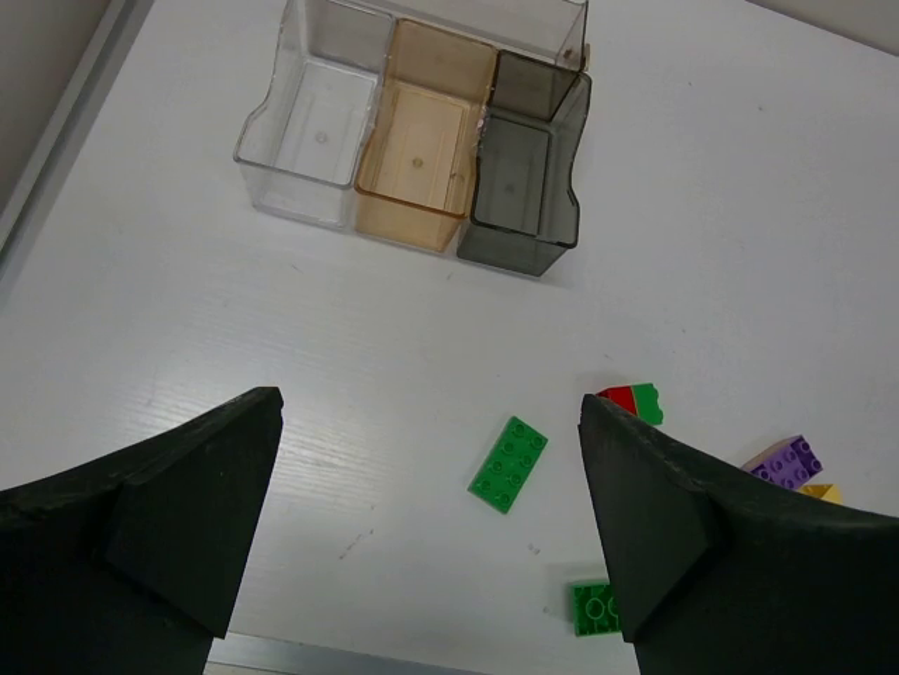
- side offset from the gripper to the green brick near (507, 467) (cm): 5 right
- lens-to-green brick near (507, 467) distance (cm): 40
